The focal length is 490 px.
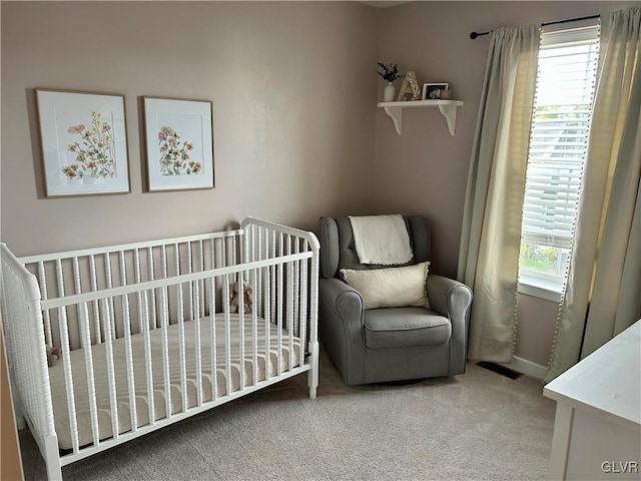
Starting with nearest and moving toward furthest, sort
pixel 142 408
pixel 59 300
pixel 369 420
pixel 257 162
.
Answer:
pixel 59 300 → pixel 142 408 → pixel 369 420 → pixel 257 162

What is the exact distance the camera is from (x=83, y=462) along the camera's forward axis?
2.27 meters

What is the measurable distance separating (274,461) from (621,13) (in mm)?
2815

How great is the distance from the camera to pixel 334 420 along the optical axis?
2.64m

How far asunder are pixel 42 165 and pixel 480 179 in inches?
98.2

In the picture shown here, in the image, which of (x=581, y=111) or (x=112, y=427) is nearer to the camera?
(x=112, y=427)

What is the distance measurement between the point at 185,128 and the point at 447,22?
1897 millimetres

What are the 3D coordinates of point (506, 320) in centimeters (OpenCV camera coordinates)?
(121, 52, 321)

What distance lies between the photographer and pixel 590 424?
120 centimetres

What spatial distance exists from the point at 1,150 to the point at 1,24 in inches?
22.4

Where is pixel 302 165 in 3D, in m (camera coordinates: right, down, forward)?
(-0.13, -0.53, 3.51)

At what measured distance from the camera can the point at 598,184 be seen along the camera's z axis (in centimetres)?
264

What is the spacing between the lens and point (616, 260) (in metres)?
2.59

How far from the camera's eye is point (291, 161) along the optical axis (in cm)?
344

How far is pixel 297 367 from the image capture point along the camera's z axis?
111 inches

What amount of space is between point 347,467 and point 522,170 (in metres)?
1.99

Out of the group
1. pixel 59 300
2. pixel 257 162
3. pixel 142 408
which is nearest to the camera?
pixel 59 300

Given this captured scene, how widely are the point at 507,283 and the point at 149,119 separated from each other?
7.85 feet

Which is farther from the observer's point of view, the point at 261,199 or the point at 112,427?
the point at 261,199

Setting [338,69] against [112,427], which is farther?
[338,69]

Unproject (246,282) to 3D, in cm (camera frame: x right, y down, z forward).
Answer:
(-47, 27, 314)

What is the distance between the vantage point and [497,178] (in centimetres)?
305

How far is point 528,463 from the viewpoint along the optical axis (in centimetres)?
232
